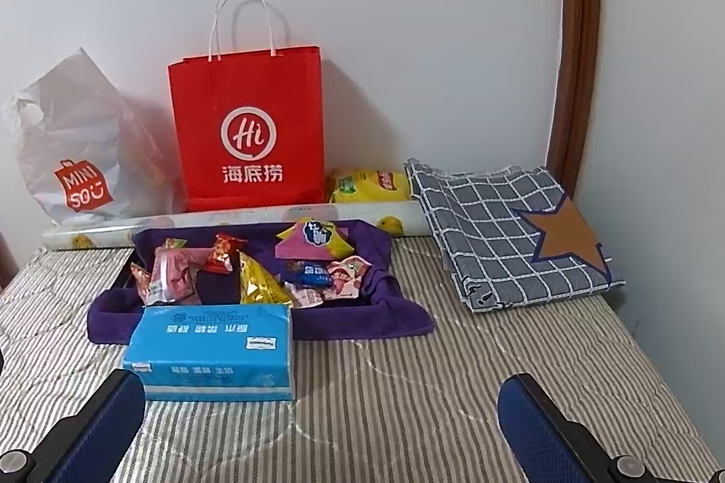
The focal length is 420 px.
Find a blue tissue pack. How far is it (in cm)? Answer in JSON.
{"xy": [213, 350], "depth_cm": 35.4}
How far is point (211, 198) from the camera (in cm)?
65.7
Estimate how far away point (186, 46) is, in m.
0.613
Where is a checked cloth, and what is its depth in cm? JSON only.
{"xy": [504, 228], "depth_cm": 57.9}
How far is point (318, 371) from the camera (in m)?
0.409
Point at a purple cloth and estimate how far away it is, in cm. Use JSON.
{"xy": [368, 320], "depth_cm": 43.7}
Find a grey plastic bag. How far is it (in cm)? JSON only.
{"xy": [77, 147], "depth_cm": 53.9}
